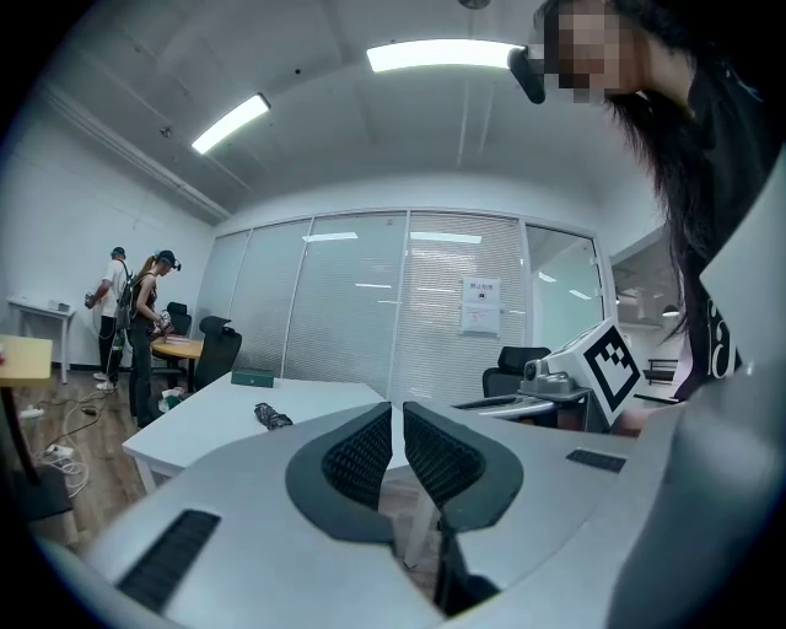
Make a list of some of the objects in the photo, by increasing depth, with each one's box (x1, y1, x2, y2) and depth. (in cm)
dark green box: [231, 369, 274, 388]; 82.1 cm
black office chair: [483, 346, 558, 428]; 101.1 cm
white paper sign: [462, 303, 500, 334]; 139.6 cm
white paper sign: [463, 278, 501, 307]; 144.1 cm

